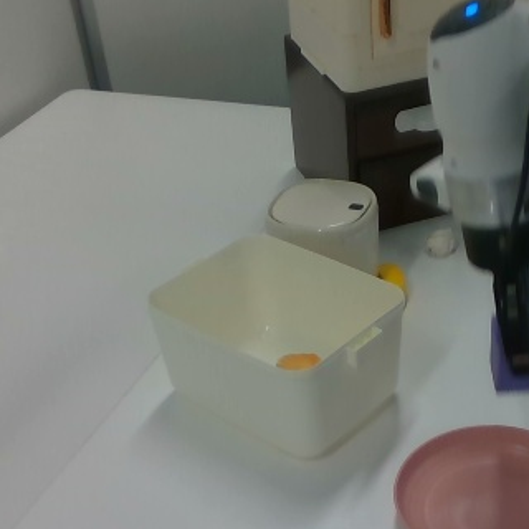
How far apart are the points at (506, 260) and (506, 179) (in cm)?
8.3
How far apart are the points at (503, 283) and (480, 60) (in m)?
0.210
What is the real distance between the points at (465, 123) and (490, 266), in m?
0.143
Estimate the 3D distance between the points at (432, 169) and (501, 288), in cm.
12.4
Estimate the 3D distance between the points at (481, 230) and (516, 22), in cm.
18.5
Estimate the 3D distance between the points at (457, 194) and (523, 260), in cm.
8.6
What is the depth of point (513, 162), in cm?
83.1
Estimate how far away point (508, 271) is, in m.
0.896
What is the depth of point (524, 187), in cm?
84.6
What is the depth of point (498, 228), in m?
0.905
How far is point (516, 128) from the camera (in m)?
0.817
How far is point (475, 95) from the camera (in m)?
0.796
